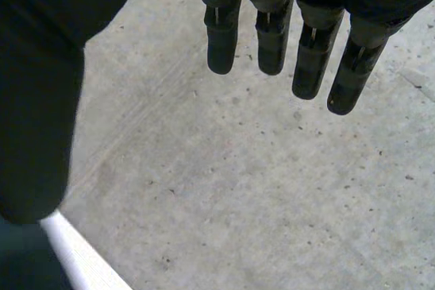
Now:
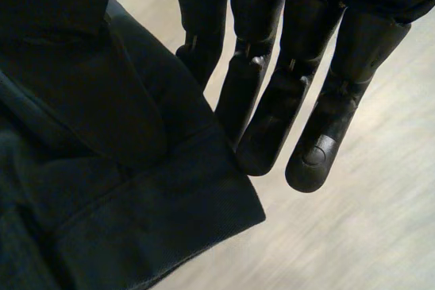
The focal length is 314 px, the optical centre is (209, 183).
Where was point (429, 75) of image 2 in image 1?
out of view
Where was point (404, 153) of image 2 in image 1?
out of view
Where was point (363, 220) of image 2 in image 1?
out of view
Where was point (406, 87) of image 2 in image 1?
out of view
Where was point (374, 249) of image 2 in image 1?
out of view
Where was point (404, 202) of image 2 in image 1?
out of view
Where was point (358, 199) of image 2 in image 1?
out of view
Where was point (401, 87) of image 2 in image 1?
out of view
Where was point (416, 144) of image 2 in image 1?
out of view
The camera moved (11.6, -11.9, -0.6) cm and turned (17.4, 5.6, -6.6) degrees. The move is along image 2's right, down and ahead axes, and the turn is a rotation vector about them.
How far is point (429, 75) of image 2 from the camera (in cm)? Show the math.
Same point in image 1: out of view, so can't triangulate
Depth by eye ≈ 53.8 cm
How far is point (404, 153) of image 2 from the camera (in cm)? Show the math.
Same point in image 1: out of view, so can't triangulate
Depth by eye ≈ 50.5 cm
